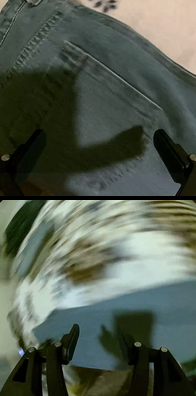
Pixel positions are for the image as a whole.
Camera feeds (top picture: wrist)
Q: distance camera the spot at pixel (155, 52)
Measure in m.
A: Roughly 0.124 metres from the viewpoint.
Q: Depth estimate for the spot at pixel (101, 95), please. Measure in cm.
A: 12.4 centimetres from the camera.
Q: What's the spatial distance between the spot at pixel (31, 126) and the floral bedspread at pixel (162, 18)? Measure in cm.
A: 20.3 centimetres or so.
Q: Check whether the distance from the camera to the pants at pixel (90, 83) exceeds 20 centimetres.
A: No
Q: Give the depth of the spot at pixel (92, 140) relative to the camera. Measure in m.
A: I'd estimate 0.124 metres.
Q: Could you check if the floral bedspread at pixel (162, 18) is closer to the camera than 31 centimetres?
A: Yes
